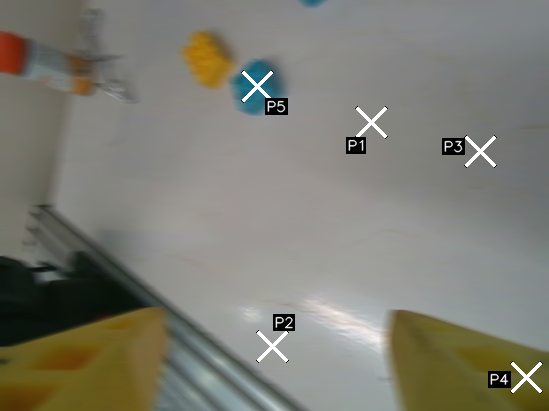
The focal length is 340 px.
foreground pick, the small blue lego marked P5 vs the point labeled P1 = point labeled P1
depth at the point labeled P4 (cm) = 6.0
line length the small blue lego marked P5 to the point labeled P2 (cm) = 20.6
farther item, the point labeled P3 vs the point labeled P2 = point labeled P2
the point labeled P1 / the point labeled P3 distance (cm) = 6.9
